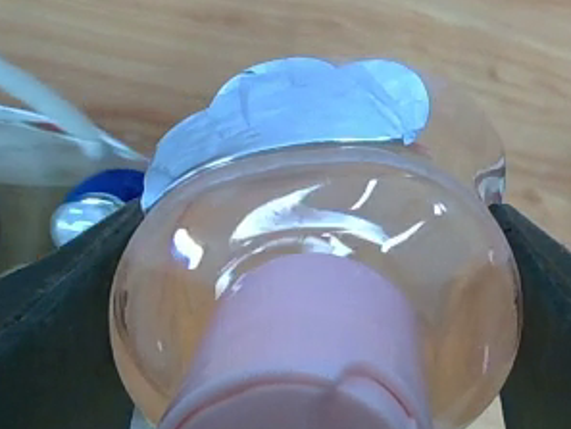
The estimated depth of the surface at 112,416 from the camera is 12.5 cm.
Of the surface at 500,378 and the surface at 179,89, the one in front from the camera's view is the surface at 500,378.
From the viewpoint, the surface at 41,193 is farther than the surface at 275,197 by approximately 37.7 cm.
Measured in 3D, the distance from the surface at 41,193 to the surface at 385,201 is 41.5 cm.
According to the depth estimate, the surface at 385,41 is 48.0 cm from the camera.
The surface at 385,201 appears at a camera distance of 11.5 cm.
